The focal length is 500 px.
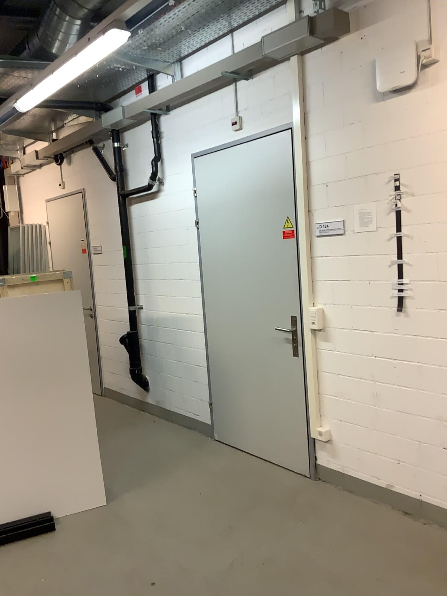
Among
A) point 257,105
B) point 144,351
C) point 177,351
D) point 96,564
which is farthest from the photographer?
point 144,351

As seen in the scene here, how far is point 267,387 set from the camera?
3.63 m

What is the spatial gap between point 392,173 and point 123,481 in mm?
2641

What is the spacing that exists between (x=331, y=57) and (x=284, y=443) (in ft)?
8.24

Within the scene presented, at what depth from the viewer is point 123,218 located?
4914mm

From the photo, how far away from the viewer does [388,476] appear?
2962 mm

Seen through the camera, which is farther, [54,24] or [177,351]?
[177,351]

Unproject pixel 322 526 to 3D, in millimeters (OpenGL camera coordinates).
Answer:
(547, -1270, -2807)

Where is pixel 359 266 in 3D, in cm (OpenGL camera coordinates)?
(80, 19, -293)

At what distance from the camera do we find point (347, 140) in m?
2.88

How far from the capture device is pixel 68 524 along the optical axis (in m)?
3.02

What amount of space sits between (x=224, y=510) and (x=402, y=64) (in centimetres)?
267

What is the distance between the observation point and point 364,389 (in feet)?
9.87

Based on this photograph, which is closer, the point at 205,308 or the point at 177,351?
the point at 205,308

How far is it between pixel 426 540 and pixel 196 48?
3.47 metres

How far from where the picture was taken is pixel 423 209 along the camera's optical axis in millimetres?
2597

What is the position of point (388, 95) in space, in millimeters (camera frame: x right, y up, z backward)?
(869, 1068, -2640)

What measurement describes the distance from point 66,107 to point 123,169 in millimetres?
751

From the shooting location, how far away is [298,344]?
3315 millimetres

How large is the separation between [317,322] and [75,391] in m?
1.62

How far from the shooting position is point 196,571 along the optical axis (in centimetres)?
246

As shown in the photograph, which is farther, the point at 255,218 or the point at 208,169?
the point at 208,169

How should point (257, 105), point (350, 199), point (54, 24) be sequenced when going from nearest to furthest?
point (350, 199), point (257, 105), point (54, 24)
